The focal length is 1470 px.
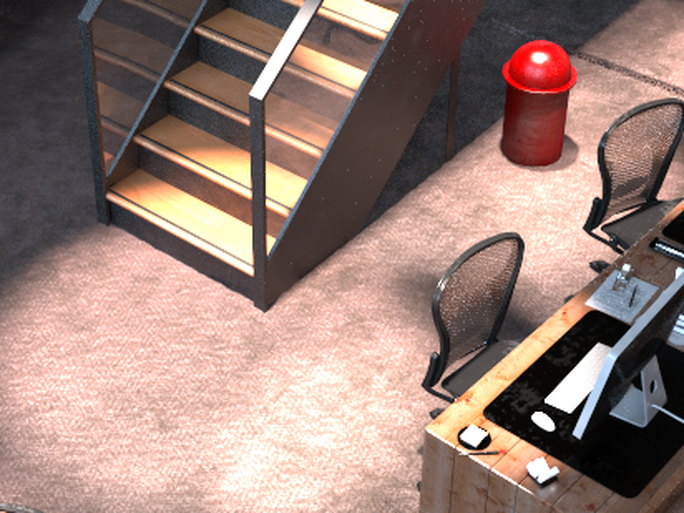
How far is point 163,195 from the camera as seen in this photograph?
788cm

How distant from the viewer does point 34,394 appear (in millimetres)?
6982

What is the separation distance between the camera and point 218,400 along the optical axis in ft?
22.9

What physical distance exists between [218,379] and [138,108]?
1662mm

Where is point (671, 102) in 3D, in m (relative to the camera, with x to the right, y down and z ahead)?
(1.57, -0.74, 7.13)

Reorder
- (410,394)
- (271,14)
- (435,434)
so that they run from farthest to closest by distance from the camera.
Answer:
(271,14), (410,394), (435,434)

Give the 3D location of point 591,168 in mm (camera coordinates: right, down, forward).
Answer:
(1424, -507, 8508)

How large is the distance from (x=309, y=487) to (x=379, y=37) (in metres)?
2.28

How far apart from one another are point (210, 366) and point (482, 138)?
247 cm

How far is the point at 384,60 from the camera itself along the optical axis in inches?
294

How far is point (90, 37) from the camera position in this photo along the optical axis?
7256 millimetres

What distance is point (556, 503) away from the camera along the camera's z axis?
5566mm

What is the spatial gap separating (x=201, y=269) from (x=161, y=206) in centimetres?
41

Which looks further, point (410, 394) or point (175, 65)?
point (175, 65)

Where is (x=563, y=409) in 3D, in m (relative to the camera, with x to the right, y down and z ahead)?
(0.87, 0.60, 5.92)

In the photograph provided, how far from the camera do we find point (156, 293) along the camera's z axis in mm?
7571

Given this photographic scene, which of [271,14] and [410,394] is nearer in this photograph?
[410,394]

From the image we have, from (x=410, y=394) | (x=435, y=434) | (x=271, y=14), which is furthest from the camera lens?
(x=271, y=14)

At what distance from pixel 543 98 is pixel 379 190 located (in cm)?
108

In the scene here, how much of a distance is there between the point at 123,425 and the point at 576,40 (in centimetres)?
436

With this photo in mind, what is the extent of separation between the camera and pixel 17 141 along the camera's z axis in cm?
861

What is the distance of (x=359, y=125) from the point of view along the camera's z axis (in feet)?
24.7
